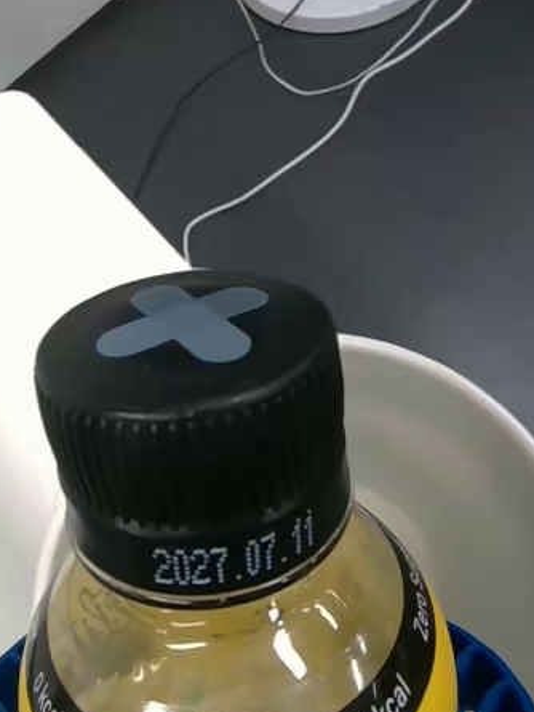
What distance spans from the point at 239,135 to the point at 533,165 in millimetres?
641

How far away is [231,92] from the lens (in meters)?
1.531

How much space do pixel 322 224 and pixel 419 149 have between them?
0.892 ft

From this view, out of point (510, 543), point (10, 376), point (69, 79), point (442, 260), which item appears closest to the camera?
point (510, 543)

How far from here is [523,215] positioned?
131.1 centimetres

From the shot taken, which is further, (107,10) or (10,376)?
(107,10)

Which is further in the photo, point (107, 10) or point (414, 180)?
point (107, 10)

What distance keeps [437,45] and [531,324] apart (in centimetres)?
70.9

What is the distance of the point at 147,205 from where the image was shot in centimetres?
144.9

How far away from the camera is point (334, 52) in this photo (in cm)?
152.9

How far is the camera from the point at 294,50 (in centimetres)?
154.9

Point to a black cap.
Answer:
(194, 404)

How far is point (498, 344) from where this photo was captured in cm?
121.9

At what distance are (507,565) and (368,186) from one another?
1.214m

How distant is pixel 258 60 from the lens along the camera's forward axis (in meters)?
1.554

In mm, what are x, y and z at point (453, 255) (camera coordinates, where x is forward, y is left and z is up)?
(1301, -376, 202)

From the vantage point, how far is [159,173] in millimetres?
1475

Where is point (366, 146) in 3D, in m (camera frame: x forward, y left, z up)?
(1.422, -0.218, 0.456)
